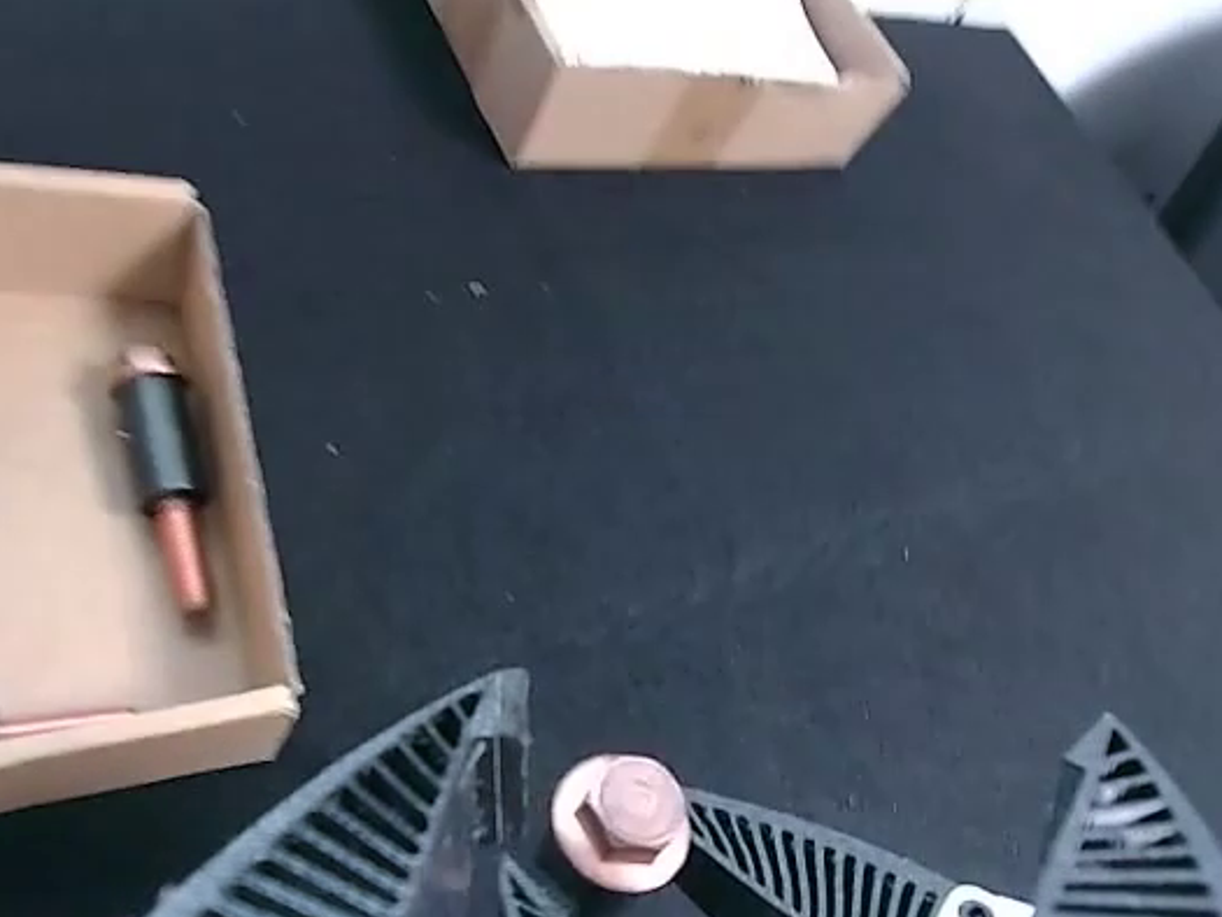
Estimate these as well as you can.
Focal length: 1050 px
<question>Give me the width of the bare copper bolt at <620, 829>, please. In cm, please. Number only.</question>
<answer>2.0</answer>
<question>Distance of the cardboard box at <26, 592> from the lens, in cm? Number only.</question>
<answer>26.5</answer>
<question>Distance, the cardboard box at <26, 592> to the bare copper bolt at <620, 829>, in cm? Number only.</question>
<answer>19.1</answer>
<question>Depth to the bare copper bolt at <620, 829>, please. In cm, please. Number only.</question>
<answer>15.1</answer>
